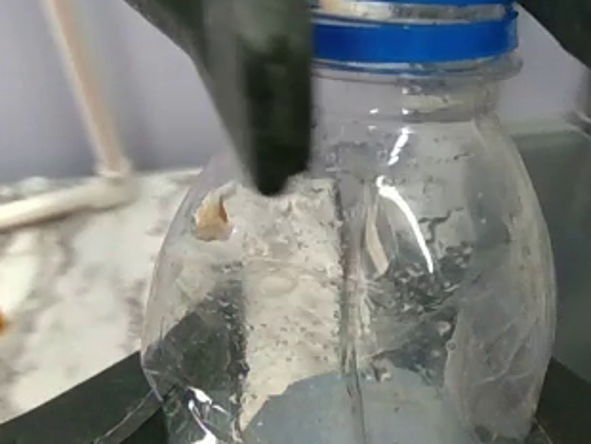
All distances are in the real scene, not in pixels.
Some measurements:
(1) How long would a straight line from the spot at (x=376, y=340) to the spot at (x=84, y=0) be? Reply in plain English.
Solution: 74.9 cm
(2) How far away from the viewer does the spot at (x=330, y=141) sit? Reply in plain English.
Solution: It's 7.9 cm away.
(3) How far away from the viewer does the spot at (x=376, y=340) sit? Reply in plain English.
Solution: 8.0 cm from the camera.
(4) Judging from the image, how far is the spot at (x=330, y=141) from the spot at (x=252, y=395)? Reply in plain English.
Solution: They're about 2.9 cm apart.
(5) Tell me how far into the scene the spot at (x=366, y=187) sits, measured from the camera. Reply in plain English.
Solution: The depth is 7.8 cm.
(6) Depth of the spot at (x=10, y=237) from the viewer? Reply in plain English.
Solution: Somewhere near 81.1 cm.
